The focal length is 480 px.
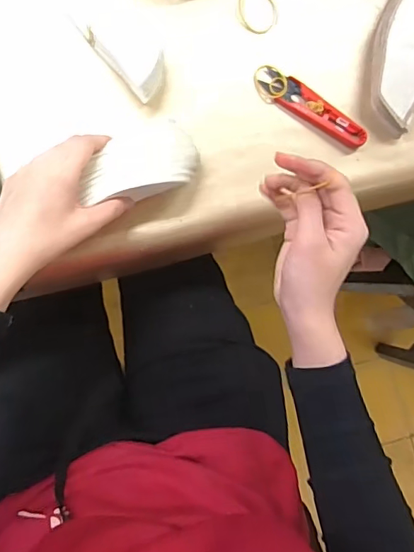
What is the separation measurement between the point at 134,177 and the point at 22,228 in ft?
0.35

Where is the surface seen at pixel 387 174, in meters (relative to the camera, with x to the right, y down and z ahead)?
(0.175, -0.104, 0.493)

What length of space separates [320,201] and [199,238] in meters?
0.12

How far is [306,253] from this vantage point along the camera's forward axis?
0.39 metres

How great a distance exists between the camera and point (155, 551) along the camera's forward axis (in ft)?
1.21

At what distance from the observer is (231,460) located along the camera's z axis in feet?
1.62

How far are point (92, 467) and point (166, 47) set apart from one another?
16.44 inches

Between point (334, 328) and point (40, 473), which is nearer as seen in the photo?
point (334, 328)

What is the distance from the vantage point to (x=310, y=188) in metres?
0.41

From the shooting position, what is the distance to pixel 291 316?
0.42m

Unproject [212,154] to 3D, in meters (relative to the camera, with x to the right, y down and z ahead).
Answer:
(0.004, -0.119, 0.456)

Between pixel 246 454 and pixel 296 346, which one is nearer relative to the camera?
pixel 296 346

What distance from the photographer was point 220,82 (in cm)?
45.1

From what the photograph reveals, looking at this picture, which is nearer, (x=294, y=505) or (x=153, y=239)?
(x=153, y=239)

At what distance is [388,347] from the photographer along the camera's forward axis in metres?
1.21

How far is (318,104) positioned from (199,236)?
17.2 centimetres

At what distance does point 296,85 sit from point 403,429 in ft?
3.39

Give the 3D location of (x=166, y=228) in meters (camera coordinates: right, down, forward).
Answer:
(-0.040, -0.047, 0.452)

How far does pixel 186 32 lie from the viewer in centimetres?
44.7

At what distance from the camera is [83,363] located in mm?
544

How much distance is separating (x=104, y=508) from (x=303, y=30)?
19.53 inches
